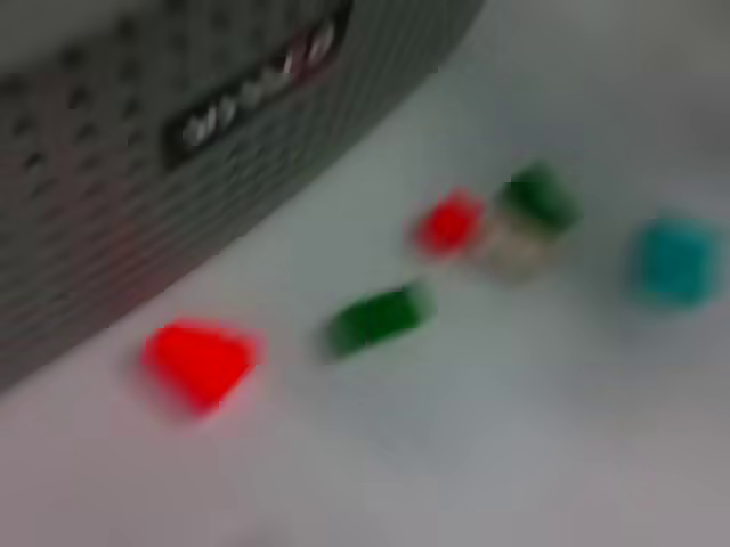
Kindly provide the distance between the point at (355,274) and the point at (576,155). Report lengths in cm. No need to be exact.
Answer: 12 cm
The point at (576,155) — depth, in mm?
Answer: 311 mm
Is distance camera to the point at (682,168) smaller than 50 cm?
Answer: Yes
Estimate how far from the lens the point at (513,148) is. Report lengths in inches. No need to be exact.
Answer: 12 in
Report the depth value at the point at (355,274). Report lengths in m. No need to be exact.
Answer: 0.27 m
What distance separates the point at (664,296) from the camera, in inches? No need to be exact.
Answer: 12 in
